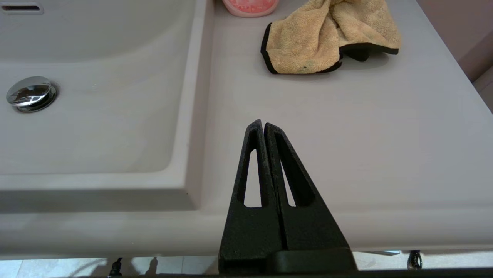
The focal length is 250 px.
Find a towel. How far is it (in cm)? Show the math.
Position in the image: (327, 37)
Opposite edges: (262, 41), (397, 29)
Size in pixels = √((397 - 262)² + (41 - 29)²) = 136 px
Real size ≈ 18.1 cm
Depth = focal length · real size / size in pixels = 250 · 18.1 / 136 = 33.3 cm
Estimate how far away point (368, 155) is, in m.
0.268
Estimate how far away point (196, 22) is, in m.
0.316
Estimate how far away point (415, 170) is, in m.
0.256
